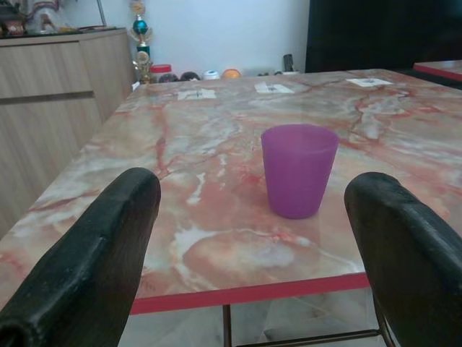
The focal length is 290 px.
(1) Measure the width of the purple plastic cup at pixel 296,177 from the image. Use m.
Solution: 0.061m or so.
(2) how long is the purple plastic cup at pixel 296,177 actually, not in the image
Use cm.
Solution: My estimate is 9.4cm.
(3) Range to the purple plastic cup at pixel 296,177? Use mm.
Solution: Roughly 263mm.
